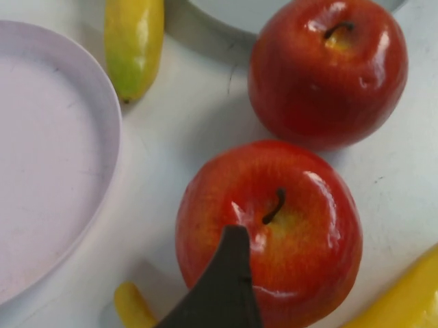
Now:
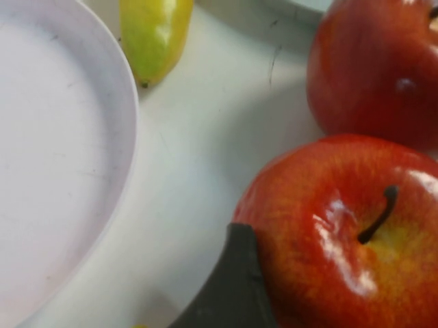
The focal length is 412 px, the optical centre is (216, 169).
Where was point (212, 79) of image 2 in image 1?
[182, 94]
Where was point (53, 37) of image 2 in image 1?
[55, 70]
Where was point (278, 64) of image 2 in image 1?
[235, 78]
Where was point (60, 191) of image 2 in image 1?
[64, 188]
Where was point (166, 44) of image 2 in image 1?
[142, 69]
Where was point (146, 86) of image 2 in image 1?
[127, 102]
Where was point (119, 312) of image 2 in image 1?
[113, 276]
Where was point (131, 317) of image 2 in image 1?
[122, 279]
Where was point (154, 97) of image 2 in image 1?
[136, 111]
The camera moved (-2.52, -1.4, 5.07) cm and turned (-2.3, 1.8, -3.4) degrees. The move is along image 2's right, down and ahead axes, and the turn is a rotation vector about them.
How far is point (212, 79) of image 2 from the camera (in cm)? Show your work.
Match in image 1: (182, 94)
Lens distortion: small
With the camera's turn undone = (182, 94) rotated by (2.3, -1.8, 3.4) degrees = (174, 74)
Disparity in x = 174 - 212 = -38 px
Pixels from centre = 174 - 216 = -42 px
Depth = (focal length × move right - pixels from centre × move ahead) / disparity = (412 × (-2.52) - (-42) × 5.07) / (-38) = (-1038.24 - (-212.94)) / (-38) = -825.3 / (-38) = 21.7 cm
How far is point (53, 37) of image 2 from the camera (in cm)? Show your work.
Match in image 1: (55, 70)
Lens distortion: small
With the camera's turn undone = (55, 70) rotated by (2.3, -1.8, 3.4) degrees = (45, 41)
Disparity in x = 45 - 53 = -8 px, too small to triangulate
Depth by eye ≈ 22.0 cm
